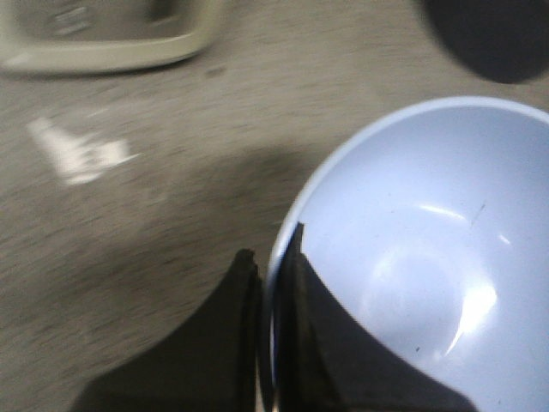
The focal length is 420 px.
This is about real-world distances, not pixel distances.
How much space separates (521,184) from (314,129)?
0.161 meters

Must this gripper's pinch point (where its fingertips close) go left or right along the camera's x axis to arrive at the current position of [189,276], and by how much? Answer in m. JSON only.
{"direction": "left", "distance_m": 0.048}

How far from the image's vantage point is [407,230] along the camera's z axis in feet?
0.541

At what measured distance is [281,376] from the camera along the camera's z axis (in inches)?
3.51

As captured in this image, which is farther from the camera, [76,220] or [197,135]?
[197,135]

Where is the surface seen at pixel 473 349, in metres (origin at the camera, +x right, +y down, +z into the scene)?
(0.077, 0.062, 0.166)

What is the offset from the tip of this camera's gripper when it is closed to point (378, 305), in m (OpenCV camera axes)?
(0.040, 0.012, 0.045)

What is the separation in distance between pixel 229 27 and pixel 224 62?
29 millimetres

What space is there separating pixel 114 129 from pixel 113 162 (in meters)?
0.021

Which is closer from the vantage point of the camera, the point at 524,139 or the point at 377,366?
the point at 377,366

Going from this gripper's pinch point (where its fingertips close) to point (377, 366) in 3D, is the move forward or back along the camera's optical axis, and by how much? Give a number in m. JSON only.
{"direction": "back", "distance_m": 0.053}

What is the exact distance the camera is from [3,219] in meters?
0.220

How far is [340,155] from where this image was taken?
12.9 centimetres

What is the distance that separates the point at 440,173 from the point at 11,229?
0.208 m

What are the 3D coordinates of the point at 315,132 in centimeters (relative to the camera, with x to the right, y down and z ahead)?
(2.9, -4.0, 29.9)

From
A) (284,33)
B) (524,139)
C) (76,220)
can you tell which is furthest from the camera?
(284,33)

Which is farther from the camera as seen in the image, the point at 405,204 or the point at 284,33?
the point at 284,33

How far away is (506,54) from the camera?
0.308 m

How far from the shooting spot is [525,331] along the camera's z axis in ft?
0.537

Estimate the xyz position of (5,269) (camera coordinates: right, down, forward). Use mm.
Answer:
(-134, 40, 213)

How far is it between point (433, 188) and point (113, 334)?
0.172m

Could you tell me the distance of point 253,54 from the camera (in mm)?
301

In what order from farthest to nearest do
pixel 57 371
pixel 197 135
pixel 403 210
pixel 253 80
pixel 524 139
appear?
pixel 253 80 → pixel 197 135 → pixel 57 371 → pixel 403 210 → pixel 524 139

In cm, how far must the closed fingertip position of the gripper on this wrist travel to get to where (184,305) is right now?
13.1

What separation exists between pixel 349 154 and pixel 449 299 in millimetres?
78

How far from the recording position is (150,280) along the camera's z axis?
23.2 cm

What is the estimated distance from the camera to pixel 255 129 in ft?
0.933
